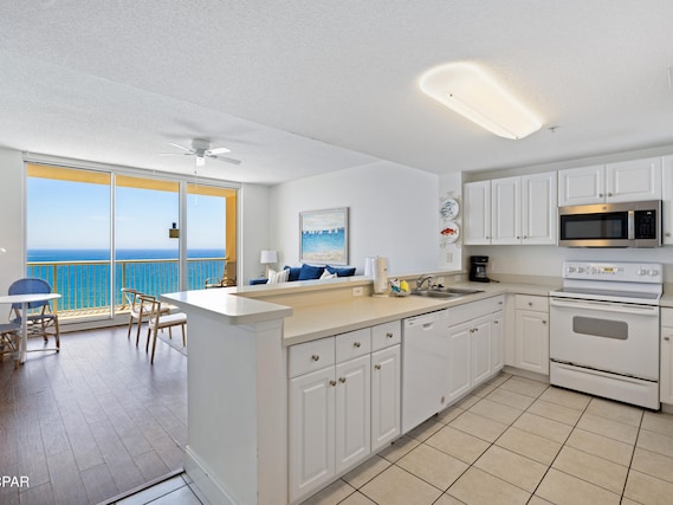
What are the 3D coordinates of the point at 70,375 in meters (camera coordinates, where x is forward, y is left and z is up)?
(3.32, 2.68, -1.24)

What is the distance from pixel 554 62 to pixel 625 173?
6.28 ft

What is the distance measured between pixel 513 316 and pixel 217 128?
12.0 ft

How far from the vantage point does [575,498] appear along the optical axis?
1.80 metres

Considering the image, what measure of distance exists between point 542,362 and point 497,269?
3.85ft

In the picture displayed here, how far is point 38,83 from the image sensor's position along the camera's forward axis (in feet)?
8.64

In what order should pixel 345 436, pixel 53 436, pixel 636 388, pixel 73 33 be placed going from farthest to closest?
pixel 636 388 → pixel 53 436 → pixel 345 436 → pixel 73 33

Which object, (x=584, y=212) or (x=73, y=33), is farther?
(x=584, y=212)

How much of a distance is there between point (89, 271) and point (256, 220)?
3.13 m

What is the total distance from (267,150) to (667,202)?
4164 millimetres

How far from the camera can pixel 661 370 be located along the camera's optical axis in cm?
271

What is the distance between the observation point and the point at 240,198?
707cm

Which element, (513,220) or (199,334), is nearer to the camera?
(199,334)

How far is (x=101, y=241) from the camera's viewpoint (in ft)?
17.7

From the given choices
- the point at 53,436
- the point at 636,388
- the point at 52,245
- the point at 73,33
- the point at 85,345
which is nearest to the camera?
the point at 73,33

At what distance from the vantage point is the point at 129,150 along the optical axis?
178 inches

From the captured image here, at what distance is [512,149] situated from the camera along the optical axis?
320 cm

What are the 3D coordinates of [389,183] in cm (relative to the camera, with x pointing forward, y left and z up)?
(523, -80, 104)

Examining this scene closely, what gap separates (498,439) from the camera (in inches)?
91.9

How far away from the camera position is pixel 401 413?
7.16 feet

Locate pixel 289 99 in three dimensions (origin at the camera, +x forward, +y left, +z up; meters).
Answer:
(2.10, 0.30, 0.95)

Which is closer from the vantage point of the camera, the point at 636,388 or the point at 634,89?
the point at 634,89

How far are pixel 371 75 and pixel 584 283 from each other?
9.68 feet
